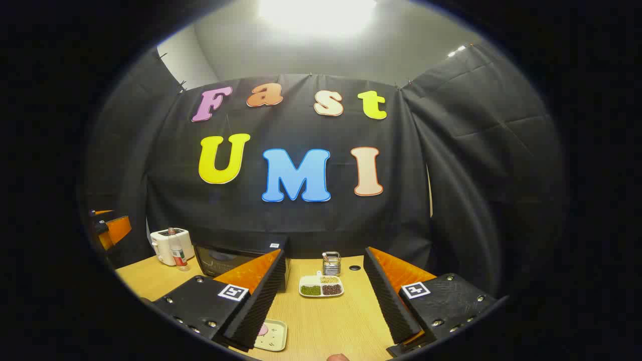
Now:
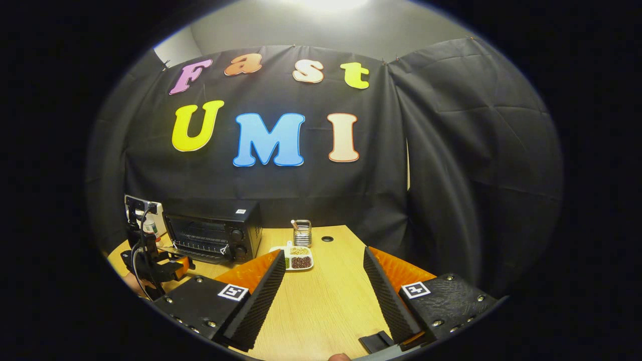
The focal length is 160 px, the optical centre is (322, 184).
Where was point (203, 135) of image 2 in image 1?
[232, 169]
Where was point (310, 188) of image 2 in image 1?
[338, 221]
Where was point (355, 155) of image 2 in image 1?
[379, 188]
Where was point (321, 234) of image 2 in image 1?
[348, 263]
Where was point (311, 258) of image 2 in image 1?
[341, 286]
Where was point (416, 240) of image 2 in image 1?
[439, 263]
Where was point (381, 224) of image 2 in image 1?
[405, 250]
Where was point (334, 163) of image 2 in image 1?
[360, 197]
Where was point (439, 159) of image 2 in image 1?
[458, 184]
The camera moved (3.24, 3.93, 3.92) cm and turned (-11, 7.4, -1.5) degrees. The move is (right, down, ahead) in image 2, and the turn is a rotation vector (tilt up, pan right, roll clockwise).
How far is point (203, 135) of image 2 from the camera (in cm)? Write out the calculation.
Match in image 1: (232, 169)
Lens distortion: too large to triangulate
Depth by eye ≈ 64.0 cm
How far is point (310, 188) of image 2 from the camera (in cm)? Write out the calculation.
Match in image 1: (338, 221)
Lens distortion: too large to triangulate
Depth by eye ≈ 81.6 cm
